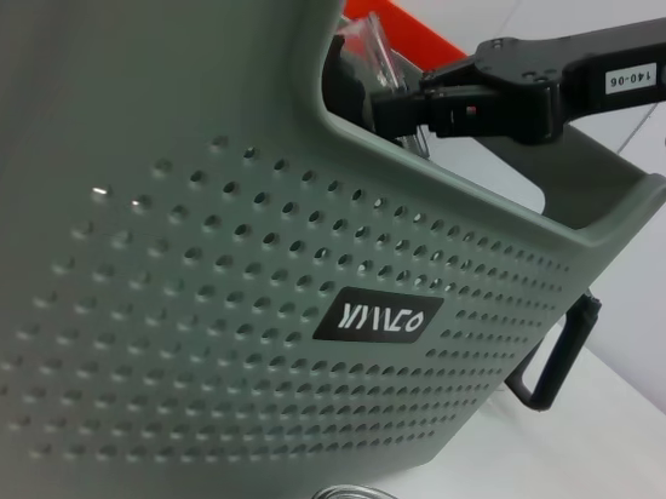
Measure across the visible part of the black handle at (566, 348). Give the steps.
Physical size ≈ 8.2 cm
Edge pixels: (520, 401), (599, 312)
Size in pixels = sqrt((599 - 520)^2 + (401 - 312)^2) = 119 px
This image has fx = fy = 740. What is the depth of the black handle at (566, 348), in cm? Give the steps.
Depth = focal length * physical size / size in pixels = 740 * 8.2 / 119 = 51.0 cm
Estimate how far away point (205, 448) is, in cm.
24.3
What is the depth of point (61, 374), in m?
0.190
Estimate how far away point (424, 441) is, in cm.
35.7
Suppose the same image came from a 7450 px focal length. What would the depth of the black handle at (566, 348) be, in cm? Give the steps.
Depth = focal length * physical size / size in pixels = 7450 * 8.2 / 119 = 513.4 cm
